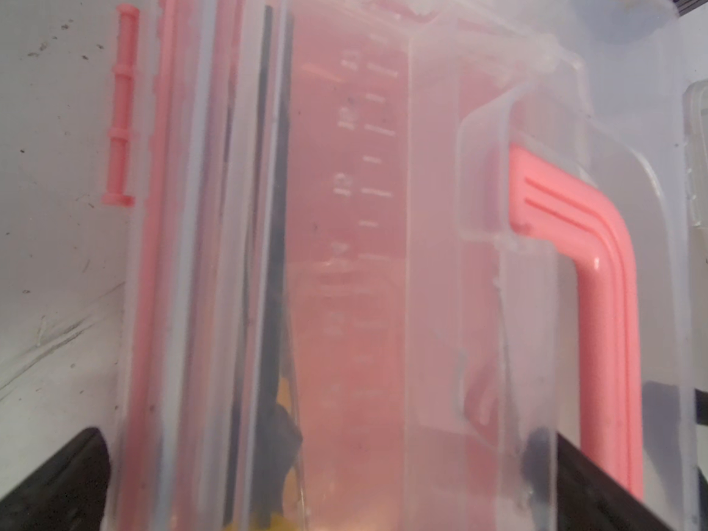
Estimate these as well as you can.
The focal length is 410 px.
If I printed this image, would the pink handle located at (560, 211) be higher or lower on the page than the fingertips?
higher
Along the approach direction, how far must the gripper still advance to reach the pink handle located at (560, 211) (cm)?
2.2 cm
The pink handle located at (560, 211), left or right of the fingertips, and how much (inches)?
right 2.1 in
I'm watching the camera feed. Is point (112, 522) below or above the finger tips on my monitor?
below
